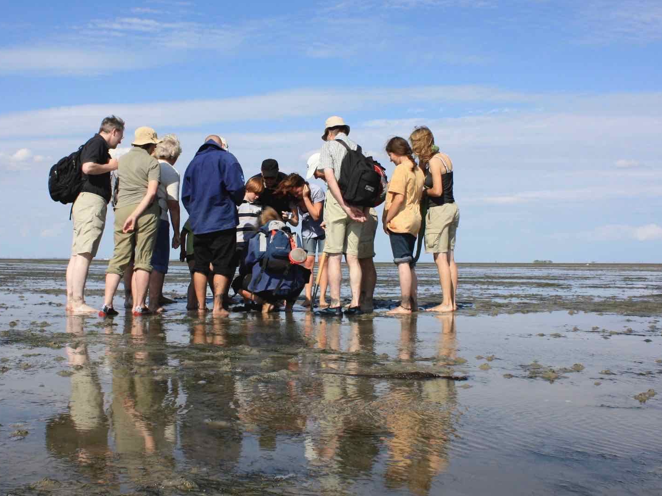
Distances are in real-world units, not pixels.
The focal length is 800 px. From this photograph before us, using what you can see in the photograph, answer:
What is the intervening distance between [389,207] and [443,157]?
89cm

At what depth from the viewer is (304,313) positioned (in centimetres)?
965

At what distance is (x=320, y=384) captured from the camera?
4604mm

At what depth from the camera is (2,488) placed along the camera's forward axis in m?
2.54

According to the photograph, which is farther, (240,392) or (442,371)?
(442,371)

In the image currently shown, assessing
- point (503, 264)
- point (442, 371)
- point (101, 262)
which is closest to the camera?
point (442, 371)

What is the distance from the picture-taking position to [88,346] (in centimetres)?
603

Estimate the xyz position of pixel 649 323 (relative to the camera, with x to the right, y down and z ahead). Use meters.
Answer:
(3.53, 0.83, 9.09)

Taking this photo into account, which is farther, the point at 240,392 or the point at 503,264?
the point at 503,264

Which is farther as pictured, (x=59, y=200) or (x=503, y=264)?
(x=503, y=264)

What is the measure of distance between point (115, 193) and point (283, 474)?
6.82 metres

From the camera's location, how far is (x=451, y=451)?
3188 millimetres

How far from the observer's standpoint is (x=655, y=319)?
9.60 metres

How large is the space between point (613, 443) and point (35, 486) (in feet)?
7.51

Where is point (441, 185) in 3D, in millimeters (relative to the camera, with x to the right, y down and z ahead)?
(1284, -725, 9365)

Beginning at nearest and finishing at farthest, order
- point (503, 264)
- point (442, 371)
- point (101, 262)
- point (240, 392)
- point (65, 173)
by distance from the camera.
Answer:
point (240, 392), point (442, 371), point (65, 173), point (101, 262), point (503, 264)

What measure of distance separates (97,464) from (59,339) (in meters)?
3.89

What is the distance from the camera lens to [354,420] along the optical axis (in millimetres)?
3663

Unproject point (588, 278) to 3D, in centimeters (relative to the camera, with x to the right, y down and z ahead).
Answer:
(805, 93, 2554)

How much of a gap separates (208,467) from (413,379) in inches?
86.0

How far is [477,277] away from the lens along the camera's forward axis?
2524 centimetres

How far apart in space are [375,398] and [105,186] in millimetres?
5536

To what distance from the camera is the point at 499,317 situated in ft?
30.7
